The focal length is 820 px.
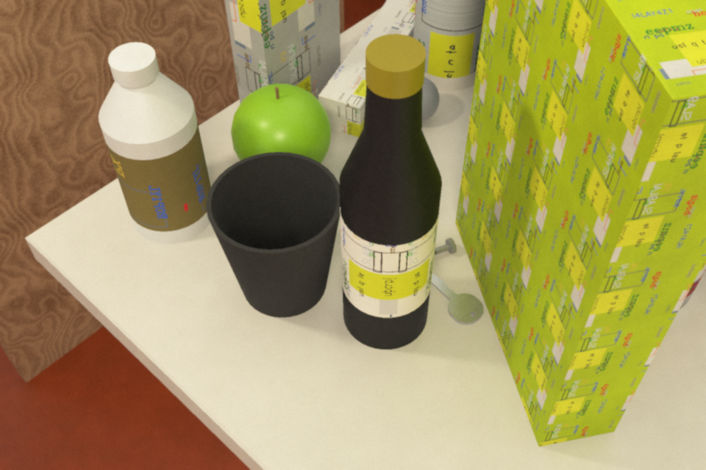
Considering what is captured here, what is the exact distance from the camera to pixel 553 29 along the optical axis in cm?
39.0

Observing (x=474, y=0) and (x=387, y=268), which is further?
(x=474, y=0)

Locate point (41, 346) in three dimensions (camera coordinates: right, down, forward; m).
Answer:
(-0.485, 0.173, 1.274)

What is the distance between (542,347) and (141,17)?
78.6 cm

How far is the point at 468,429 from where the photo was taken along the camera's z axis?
1.728 feet

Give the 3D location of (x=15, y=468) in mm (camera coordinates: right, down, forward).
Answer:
(-496, 344, 1205)

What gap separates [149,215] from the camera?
1.974ft

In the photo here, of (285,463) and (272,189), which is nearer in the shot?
(285,463)

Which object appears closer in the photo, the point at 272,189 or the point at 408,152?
the point at 408,152

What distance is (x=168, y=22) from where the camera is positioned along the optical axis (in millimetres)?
1108

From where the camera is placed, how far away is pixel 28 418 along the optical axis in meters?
1.25

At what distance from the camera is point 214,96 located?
125.7 centimetres

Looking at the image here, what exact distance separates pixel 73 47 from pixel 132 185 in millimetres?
514

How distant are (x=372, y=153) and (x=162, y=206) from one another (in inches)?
8.40

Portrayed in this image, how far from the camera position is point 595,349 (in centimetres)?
43.2

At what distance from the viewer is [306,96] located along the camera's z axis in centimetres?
63.2

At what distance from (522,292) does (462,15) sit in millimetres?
278
